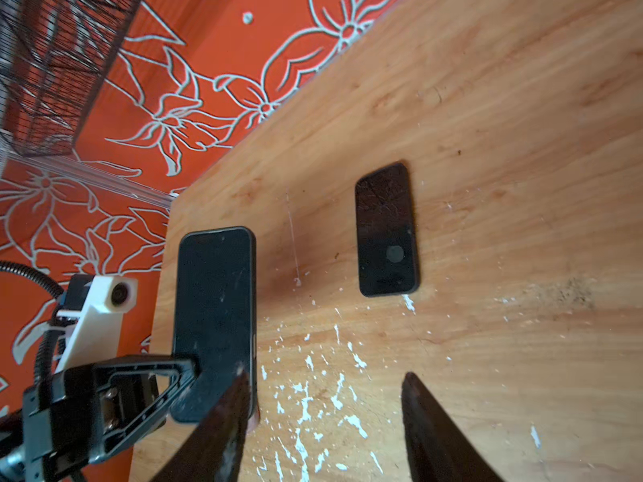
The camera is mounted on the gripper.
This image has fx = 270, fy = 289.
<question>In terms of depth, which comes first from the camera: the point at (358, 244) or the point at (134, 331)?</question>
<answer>The point at (358, 244)</answer>
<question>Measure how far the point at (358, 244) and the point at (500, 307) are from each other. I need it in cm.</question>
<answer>About 16.2 cm</answer>
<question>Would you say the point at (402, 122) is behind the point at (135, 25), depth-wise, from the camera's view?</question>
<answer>No</answer>
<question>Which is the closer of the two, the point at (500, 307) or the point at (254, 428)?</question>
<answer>The point at (500, 307)</answer>
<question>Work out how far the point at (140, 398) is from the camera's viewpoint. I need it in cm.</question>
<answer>About 23.9 cm</answer>
